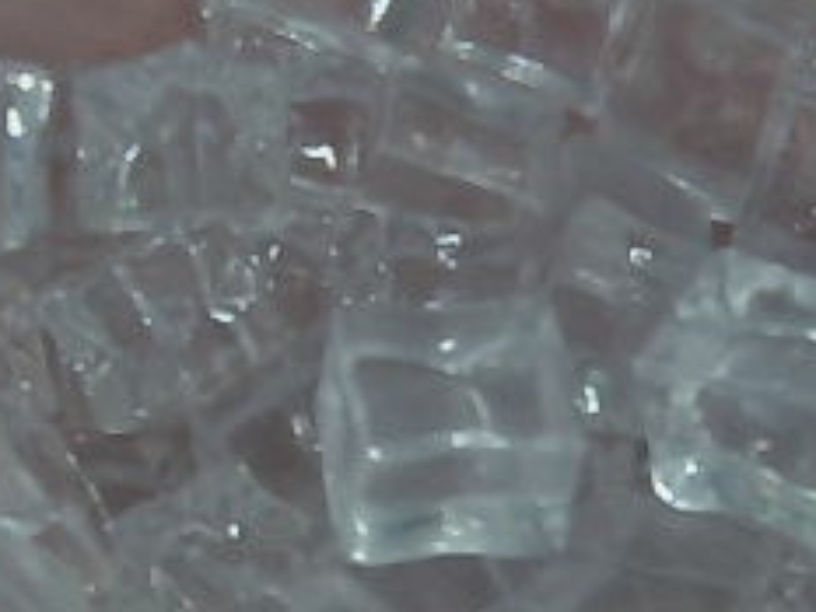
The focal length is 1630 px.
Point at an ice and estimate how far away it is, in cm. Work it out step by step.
Pixel: (782, 372)
Endpoints: (753, 520), (809, 278)
Size in the image = sqrt((809 - 753)**2 + (520 - 278)**2) = 248 px
Actual size ~ 2.6 cm
Depth = focal length * actual size / size in the image = 1630 * 2.6 / 248 = 17.1 cm
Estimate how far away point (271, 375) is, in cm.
17.7
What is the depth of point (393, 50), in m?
0.203
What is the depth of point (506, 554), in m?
0.165
